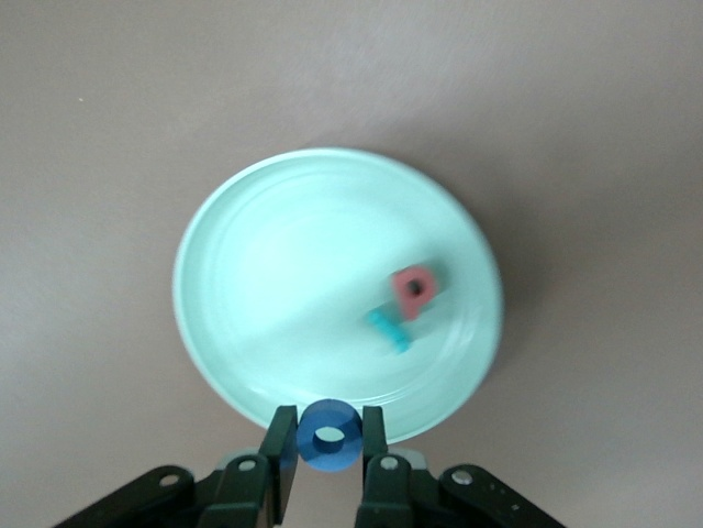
Input: Please report the distance between the lens and the point at (605, 389).
A) 280 mm
B) 130 mm
Output: A
Input: Depth-wise, the point at (304, 426) or the point at (294, 317): which comes first?
A) the point at (304, 426)
B) the point at (294, 317)
Output: A
Input: Find the distance between the point at (486, 187) and the camera.
A) 1111 mm
B) 522 mm
C) 2365 mm
D) 245 mm
Output: D
Input: What's the depth to the point at (48, 180)?
A) 275 mm
B) 134 mm
Output: A
Input: Please determine how far apart the point at (304, 426) and the point at (542, 61) are.
A) 328 mm
B) 90 mm
C) 213 mm
D) 138 mm
Output: C
Input: Is the distance from the camera to the point at (542, 61) smaller than the distance from the camera to the point at (130, 287)?
A) Yes
B) No
Output: A
